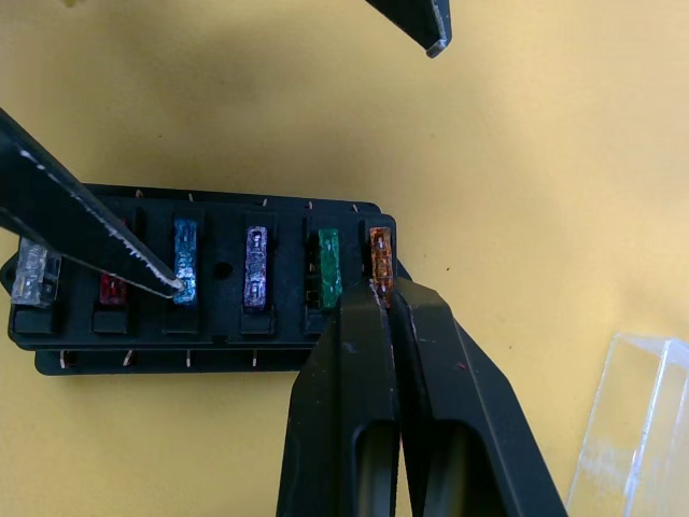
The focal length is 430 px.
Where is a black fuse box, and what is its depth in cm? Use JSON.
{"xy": [149, 334], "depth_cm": 10.1}
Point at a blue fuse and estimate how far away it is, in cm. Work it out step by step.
Location: (185, 226)
Edges: (185, 306), (186, 219)
Size in the image = √((186 − 185)² + (306 − 219)²) = 87 px
Physical size ≈ 2.1 cm
Depth = focal length × physical size / size in the image = 430 × 2.1 / 87 = 10.4 cm
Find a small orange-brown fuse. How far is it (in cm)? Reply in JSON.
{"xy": [381, 241], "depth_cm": 11.1}
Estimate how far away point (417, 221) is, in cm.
14.6
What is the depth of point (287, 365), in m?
0.12
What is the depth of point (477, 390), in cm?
6.2
